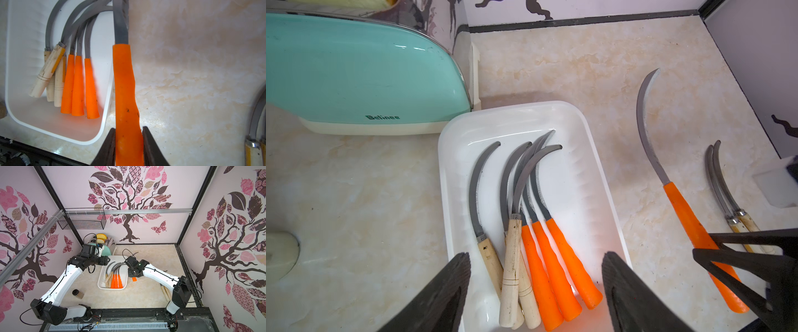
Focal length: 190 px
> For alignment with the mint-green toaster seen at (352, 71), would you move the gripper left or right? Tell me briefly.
Left.
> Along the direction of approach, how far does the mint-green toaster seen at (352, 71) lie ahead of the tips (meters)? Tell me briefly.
Looks like 0.155m.
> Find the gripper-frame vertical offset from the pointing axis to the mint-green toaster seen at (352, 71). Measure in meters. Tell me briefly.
Nudge it 0.076m up.
